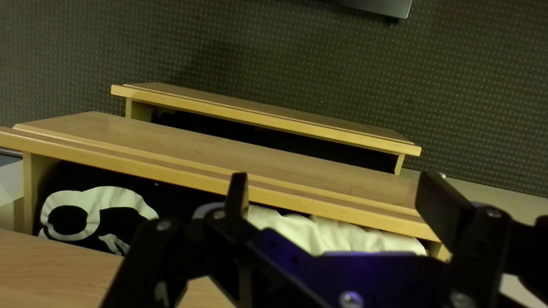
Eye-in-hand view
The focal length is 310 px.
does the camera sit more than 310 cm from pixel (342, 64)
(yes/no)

No.

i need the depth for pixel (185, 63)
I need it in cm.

131.7 cm.

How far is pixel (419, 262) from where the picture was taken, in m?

0.093 m.

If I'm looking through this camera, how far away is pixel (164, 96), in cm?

61.0 cm.

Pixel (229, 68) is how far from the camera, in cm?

130.9 cm.

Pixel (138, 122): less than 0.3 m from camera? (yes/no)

No.

